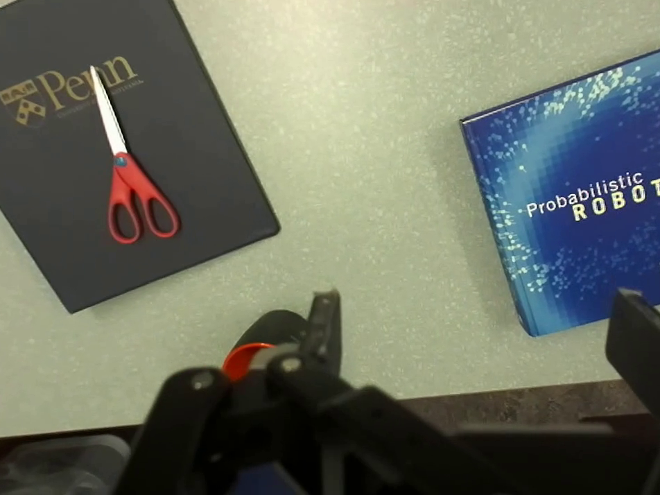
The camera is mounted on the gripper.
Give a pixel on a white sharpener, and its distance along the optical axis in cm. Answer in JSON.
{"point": null, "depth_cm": null}
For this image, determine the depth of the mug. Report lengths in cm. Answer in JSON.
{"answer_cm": 53.5}
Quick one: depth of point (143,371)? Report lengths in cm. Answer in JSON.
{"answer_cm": 65.0}
